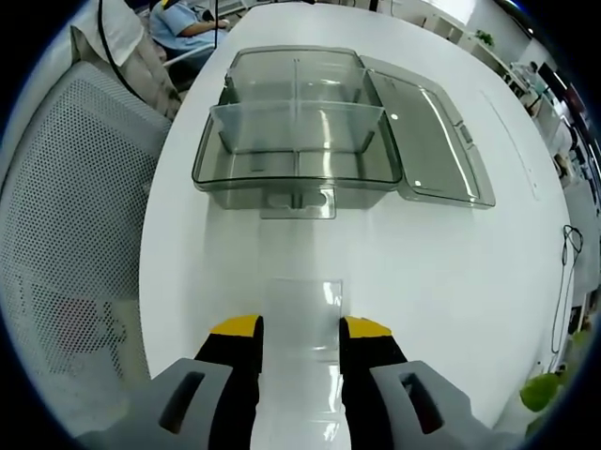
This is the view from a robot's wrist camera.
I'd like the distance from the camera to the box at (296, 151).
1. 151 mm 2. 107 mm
1. 151 mm
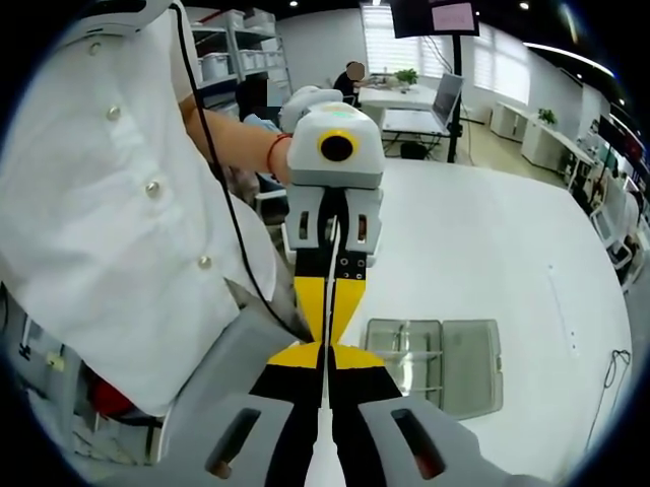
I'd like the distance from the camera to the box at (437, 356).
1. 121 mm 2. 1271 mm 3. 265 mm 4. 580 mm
3. 265 mm
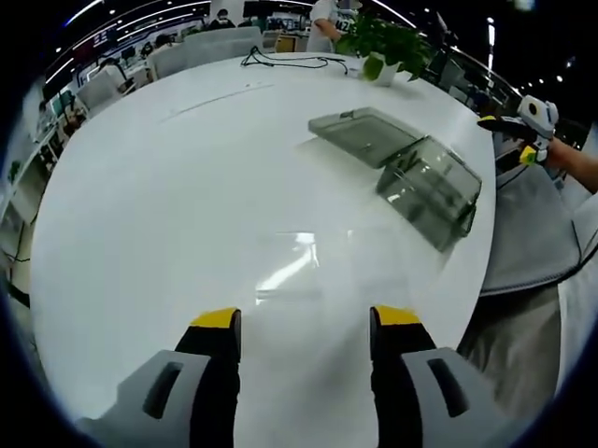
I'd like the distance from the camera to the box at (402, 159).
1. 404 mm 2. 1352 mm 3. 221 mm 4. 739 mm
3. 221 mm
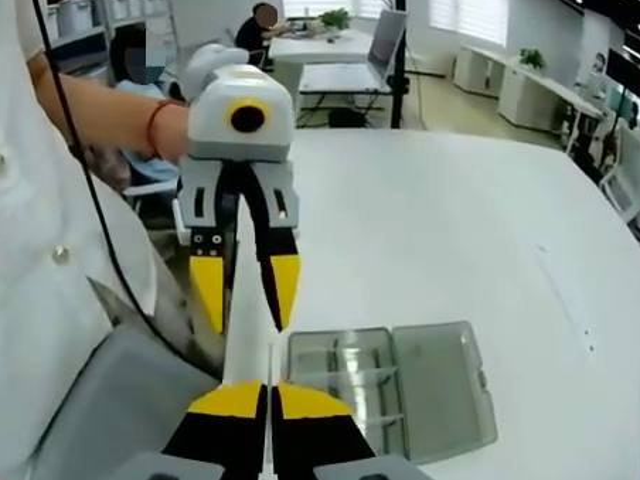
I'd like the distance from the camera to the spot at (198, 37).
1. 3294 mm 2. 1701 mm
1. 3294 mm
